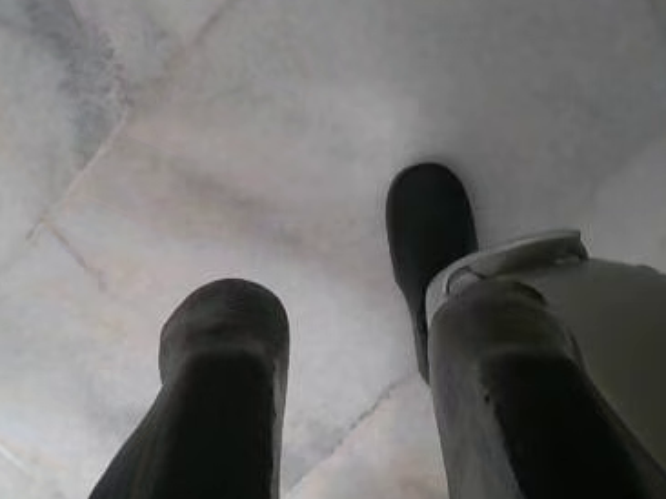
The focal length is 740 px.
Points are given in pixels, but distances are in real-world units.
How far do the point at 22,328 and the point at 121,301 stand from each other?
0.088m

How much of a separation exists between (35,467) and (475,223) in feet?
1.384

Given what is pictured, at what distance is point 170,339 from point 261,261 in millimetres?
501

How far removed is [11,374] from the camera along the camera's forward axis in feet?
1.992

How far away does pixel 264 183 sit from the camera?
0.578 m

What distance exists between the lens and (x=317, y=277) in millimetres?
587

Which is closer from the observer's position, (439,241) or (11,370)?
(439,241)

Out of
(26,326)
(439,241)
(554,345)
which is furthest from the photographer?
(26,326)

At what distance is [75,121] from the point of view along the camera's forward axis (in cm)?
57.5

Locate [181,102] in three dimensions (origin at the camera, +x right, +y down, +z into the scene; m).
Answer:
(-0.118, -0.113, 0.571)

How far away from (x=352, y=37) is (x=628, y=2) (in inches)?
8.05

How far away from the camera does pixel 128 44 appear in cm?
56.6

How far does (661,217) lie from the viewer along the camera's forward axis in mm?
574

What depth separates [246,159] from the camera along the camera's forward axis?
1.889 ft

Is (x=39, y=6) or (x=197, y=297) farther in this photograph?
(x=39, y=6)

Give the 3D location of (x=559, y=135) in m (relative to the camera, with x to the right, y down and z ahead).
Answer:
(0.170, -0.085, 0.567)

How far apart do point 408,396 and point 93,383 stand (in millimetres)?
261

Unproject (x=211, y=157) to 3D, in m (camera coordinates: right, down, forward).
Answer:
(-0.095, -0.071, 0.576)

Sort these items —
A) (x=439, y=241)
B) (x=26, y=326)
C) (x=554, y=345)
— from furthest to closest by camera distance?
1. (x=26, y=326)
2. (x=439, y=241)
3. (x=554, y=345)

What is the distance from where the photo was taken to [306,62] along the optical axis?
1.857 ft

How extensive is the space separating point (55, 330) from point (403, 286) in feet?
0.940

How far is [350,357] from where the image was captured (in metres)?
0.595
